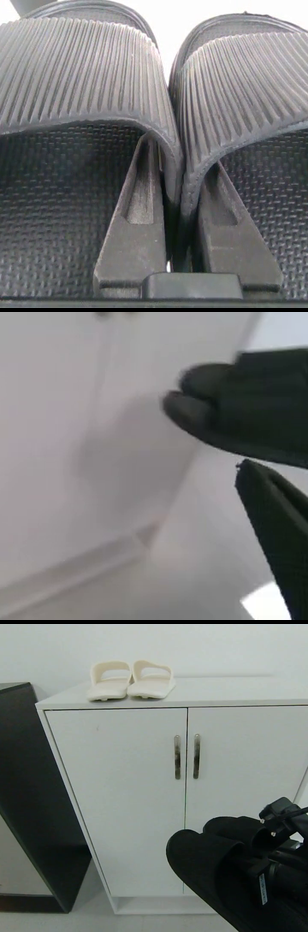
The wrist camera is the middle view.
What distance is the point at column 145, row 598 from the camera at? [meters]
0.880

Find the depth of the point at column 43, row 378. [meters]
0.424

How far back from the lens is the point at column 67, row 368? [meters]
0.439

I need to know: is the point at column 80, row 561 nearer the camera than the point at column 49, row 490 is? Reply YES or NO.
NO

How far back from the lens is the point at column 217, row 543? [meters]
1.052

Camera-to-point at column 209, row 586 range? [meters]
0.953

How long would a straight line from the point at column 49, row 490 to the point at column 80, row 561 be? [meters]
0.346

